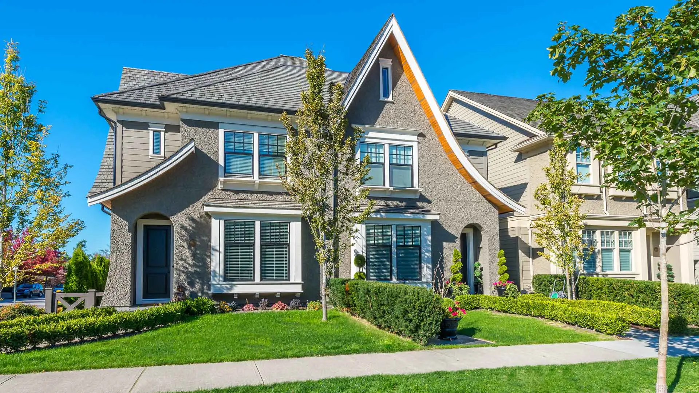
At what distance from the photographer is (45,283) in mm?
33781

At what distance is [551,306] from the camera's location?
12617mm

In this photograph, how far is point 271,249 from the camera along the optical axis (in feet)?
46.2

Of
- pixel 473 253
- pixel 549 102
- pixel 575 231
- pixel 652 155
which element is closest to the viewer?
pixel 652 155

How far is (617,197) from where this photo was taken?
60.3ft

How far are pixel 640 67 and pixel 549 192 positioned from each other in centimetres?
865

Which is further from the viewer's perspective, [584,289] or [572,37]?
[584,289]

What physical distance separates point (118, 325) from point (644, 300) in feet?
45.2

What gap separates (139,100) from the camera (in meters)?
14.1

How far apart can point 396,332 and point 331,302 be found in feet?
13.8

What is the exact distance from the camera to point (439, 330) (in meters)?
9.55

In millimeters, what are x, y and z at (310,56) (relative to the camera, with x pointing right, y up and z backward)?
(-980, 3516, -11961)

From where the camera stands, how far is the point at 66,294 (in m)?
11.8

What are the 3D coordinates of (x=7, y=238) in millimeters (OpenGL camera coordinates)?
(-8350, -1026, -11656)

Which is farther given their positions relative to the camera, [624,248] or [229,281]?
[624,248]

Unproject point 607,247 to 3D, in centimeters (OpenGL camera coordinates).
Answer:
(977, -192, -1808)

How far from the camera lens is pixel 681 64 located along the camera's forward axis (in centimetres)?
607

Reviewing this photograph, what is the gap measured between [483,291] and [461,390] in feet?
34.0

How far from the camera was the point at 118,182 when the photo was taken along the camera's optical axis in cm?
1429

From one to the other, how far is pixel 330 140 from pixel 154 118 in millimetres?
6154

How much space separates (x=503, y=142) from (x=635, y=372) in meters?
13.6

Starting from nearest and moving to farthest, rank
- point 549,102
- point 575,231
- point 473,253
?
point 549,102 < point 575,231 < point 473,253

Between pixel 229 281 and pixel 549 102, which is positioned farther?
pixel 229 281
